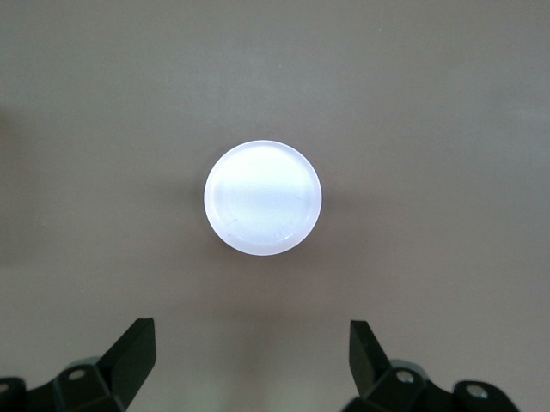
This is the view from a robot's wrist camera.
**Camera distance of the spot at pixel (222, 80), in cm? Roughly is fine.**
I'd say 50cm.

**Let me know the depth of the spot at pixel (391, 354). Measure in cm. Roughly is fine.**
61cm, roughly.

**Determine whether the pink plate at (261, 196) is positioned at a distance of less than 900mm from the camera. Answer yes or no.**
yes

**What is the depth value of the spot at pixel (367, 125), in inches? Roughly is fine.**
I'd estimate 21in.

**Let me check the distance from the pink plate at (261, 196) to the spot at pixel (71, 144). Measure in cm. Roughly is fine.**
Roughly 30cm.

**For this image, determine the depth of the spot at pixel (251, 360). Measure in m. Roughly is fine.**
About 0.60m from the camera.

